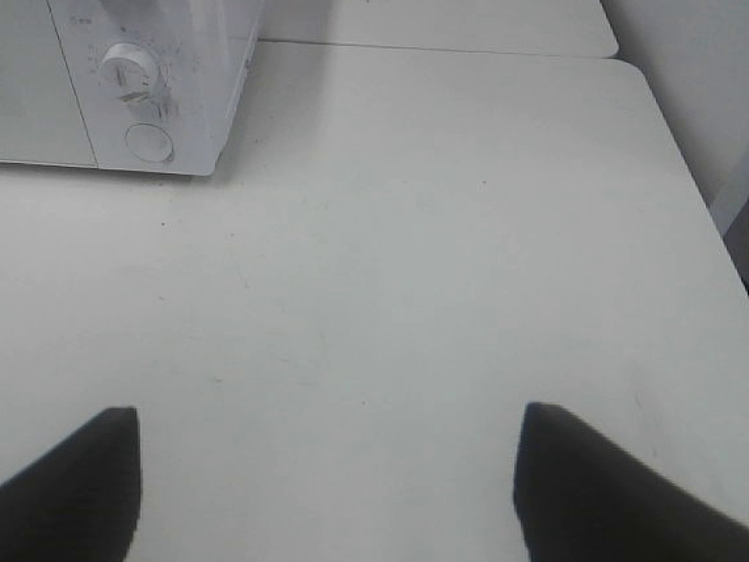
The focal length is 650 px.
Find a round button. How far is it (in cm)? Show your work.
Location: (150, 143)
Edges: (126, 143), (172, 143)
Span in pixels = 172 - 126 = 46 px
True span ~ 3.6 cm
Depth = focal length * true span / span in pixels = 650 * 3.6 / 46 = 50.9 cm
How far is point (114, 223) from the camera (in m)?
0.512
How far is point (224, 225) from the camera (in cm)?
51.4
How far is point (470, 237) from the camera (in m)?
0.511
